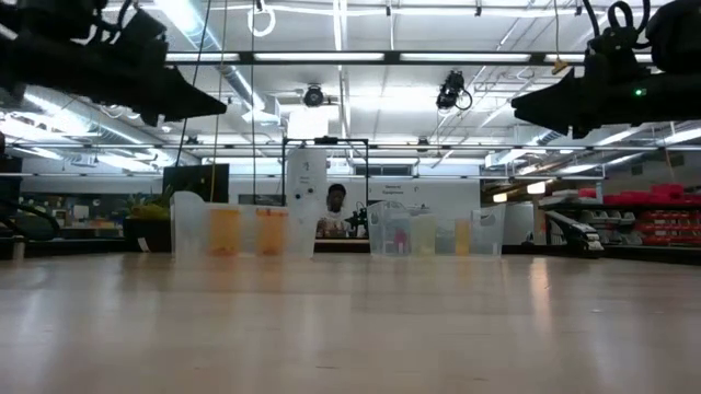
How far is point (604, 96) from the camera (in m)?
0.373
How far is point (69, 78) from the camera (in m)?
0.379
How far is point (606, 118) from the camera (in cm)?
42.9
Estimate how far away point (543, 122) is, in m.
0.505
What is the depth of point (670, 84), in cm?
40.0
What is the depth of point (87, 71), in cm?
38.2
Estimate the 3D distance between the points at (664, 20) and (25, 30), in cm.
70.5
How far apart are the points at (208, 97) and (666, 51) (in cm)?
55.0
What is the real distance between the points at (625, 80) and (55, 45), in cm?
63.4
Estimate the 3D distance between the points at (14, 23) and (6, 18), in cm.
1.0
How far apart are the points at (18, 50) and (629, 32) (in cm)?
65.2
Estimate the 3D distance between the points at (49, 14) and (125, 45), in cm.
7.0
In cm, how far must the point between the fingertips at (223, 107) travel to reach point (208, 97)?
2.5
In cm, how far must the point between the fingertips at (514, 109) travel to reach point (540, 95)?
5.0
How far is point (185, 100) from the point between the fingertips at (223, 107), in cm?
5.0
